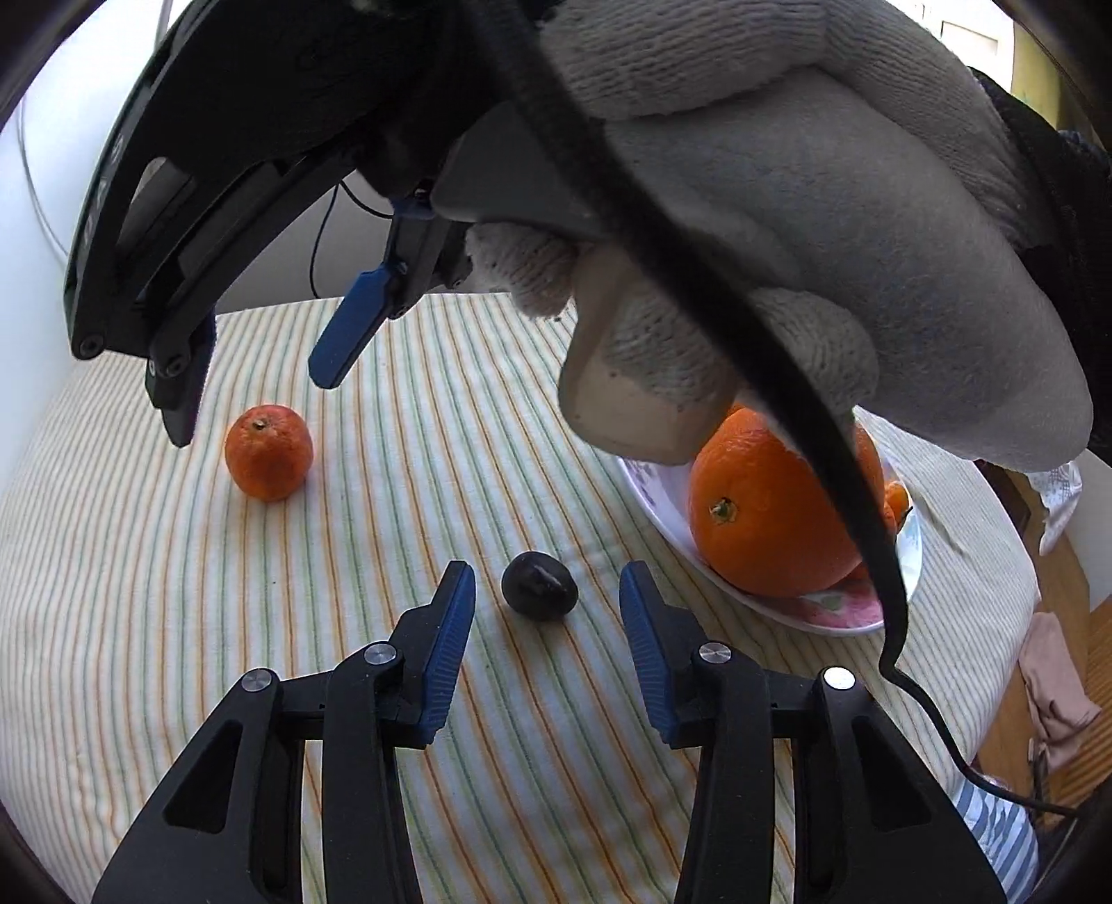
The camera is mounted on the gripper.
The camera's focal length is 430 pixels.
Starting at the dark round fruit at (x=538, y=588) in the picture, which direction, left or right, leads horizontally to the big orange at (x=766, y=526)?
Right.
If this photo is mirrored horizontally, which side of the dark round fruit at (x=538, y=588) will the small orange fruit at (x=268, y=447) be on, left or right?
Right.
Was the camera aimed too far right to have the small orange fruit at (x=268, y=447) centred?
Yes.
